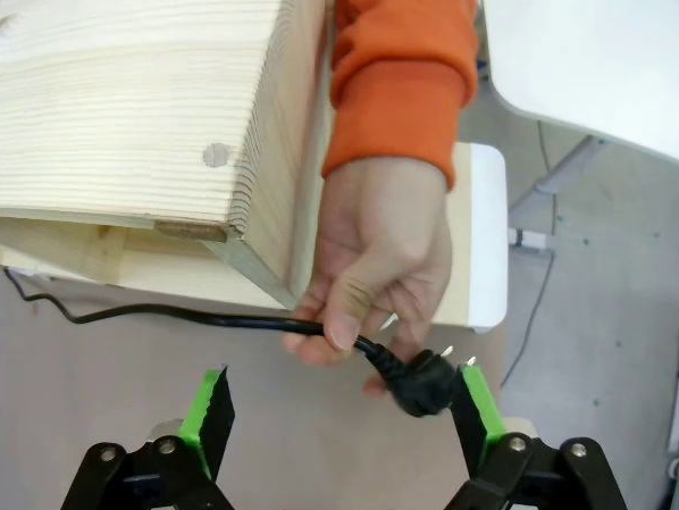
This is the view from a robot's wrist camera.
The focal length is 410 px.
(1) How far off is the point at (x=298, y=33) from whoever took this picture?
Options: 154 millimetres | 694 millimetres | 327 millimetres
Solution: 154 millimetres
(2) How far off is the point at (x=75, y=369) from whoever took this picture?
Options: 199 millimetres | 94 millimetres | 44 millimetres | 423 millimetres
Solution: 423 millimetres
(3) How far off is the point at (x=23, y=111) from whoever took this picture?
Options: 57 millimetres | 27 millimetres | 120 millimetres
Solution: 120 millimetres
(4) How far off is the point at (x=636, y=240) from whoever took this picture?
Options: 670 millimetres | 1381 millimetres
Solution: 1381 millimetres
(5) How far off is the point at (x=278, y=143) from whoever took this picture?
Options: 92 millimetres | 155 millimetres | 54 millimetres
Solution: 155 millimetres
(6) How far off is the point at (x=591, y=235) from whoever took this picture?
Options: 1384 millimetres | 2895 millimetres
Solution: 1384 millimetres
